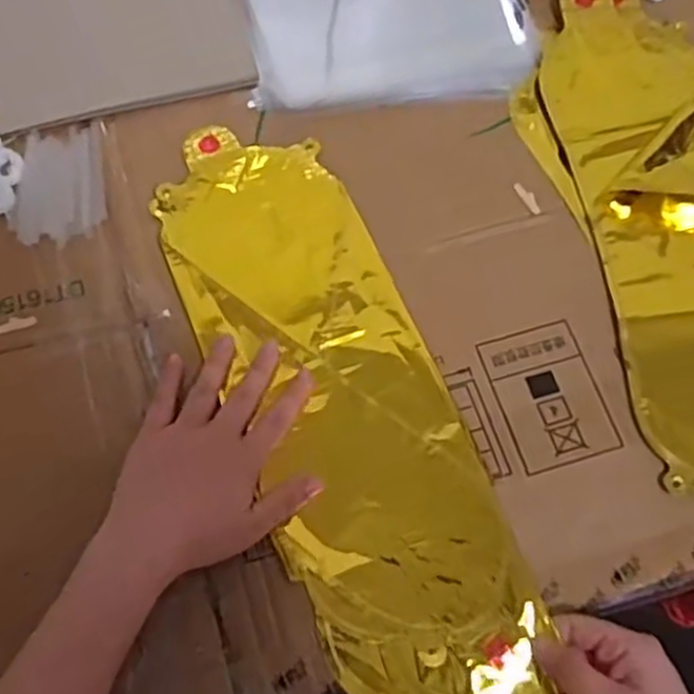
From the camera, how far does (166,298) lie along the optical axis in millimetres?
519

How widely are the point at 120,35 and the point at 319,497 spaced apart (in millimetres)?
446

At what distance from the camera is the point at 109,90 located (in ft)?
2.199

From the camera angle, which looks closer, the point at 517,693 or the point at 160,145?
the point at 517,693

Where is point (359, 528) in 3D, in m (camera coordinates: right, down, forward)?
(0.007, 0.109, 0.468)

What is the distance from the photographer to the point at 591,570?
476 mm

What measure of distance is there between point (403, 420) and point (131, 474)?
171 millimetres

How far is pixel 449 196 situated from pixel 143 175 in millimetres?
220

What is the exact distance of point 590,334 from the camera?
52.8cm

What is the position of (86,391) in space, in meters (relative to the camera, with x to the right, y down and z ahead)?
(-0.166, 0.029, 0.486)

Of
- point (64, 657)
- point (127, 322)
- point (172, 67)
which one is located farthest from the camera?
point (172, 67)

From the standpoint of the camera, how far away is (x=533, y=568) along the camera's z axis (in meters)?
0.467

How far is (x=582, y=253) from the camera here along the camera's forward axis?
1.805 feet

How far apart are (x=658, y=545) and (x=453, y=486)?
12.8 cm

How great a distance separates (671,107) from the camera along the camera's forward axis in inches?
23.20

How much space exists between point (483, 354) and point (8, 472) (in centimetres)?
31.1

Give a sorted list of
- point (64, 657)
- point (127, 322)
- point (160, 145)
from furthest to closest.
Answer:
1. point (160, 145)
2. point (127, 322)
3. point (64, 657)

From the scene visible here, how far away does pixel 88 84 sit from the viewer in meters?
0.660

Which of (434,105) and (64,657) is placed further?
(434,105)

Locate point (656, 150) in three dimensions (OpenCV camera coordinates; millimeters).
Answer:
(222, -141, 573)

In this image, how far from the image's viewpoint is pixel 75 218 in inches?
20.76

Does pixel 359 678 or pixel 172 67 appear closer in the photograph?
pixel 359 678

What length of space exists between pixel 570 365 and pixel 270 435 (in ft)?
0.666
